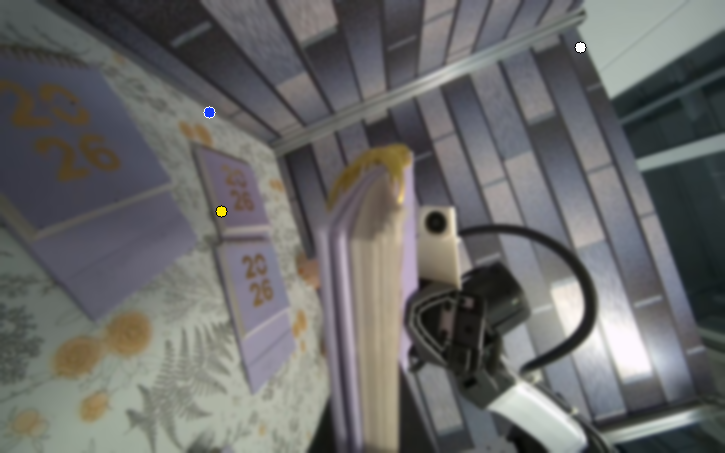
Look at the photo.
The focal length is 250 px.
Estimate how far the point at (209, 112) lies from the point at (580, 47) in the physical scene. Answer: approximately 97.5 centimeters
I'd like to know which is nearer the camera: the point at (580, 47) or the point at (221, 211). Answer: the point at (221, 211)
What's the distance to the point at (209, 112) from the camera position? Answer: approximately 49.3 centimeters
